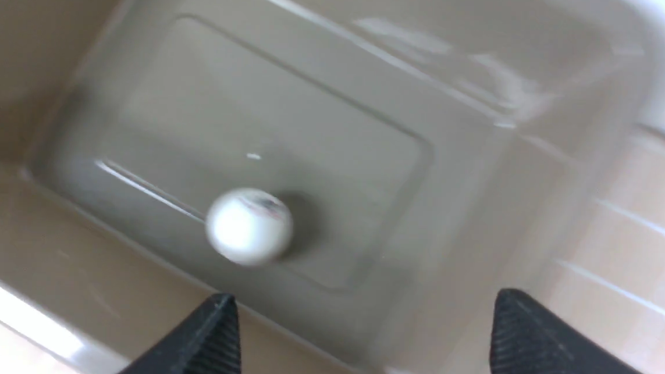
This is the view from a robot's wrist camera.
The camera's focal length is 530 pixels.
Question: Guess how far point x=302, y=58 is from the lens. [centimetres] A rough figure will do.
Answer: Somewhere near 31 cm.

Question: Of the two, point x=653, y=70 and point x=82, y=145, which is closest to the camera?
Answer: Point x=653, y=70 is the nearer one.

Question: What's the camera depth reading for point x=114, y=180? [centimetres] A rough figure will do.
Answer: Its depth is about 31 cm.

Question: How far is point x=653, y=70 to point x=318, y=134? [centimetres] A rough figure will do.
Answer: Just about 17 cm.

